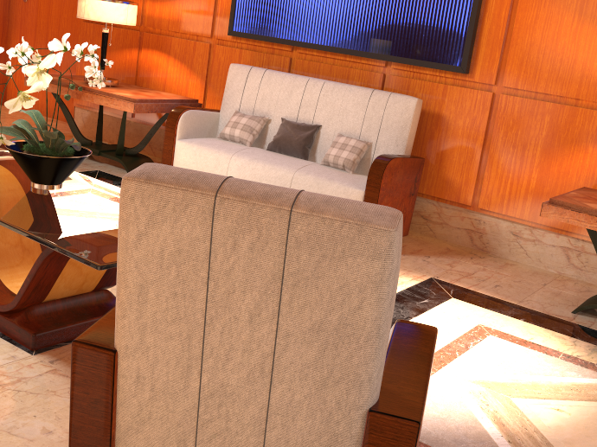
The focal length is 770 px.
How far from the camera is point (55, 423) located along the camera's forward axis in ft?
7.70

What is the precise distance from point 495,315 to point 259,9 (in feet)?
10.0

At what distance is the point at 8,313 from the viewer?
2.90 meters

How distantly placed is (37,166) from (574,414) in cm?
226

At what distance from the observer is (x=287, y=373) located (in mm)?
1504

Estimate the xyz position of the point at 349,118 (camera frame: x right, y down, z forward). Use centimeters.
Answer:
(34, -71, 513)

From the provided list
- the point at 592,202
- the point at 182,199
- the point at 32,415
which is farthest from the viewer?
the point at 592,202

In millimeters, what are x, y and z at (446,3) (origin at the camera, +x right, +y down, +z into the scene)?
(958, -1425, 4899)

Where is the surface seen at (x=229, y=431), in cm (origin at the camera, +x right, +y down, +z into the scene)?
(-14, 42, 159)

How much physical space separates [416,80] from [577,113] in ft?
3.57

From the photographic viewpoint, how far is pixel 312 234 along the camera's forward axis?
4.56ft

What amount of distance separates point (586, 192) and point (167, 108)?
3047mm

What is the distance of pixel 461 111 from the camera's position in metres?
4.99

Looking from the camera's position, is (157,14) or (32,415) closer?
(32,415)

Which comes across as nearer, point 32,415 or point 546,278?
point 32,415

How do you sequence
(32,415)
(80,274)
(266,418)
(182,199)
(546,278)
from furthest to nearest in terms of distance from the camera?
1. (546,278)
2. (80,274)
3. (32,415)
4. (266,418)
5. (182,199)

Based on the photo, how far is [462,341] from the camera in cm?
347

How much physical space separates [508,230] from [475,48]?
46.9 inches

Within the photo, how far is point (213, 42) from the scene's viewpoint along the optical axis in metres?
6.12

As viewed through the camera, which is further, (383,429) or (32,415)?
(32,415)

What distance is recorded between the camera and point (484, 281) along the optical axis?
4.43m

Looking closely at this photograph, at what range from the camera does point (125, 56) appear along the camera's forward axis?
21.9ft

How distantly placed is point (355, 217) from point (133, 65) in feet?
18.5
